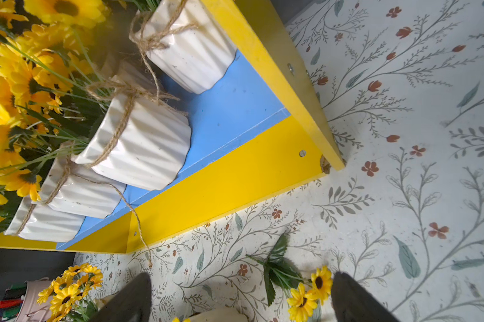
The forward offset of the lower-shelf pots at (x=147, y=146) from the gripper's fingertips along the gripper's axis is 0.113 m.
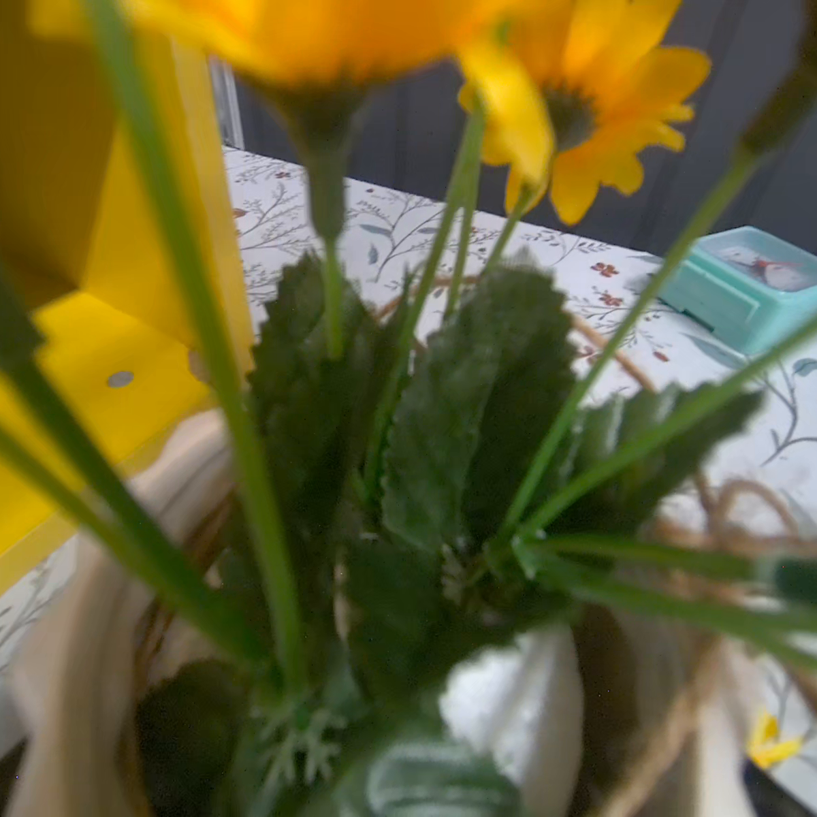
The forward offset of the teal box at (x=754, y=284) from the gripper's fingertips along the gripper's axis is 0.159 m.
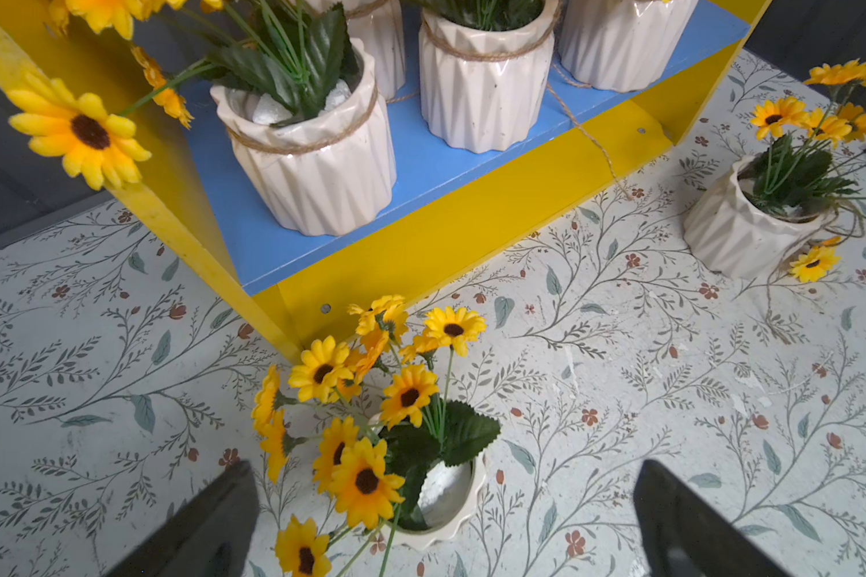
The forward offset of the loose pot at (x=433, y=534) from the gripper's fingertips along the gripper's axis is 0.071 m.
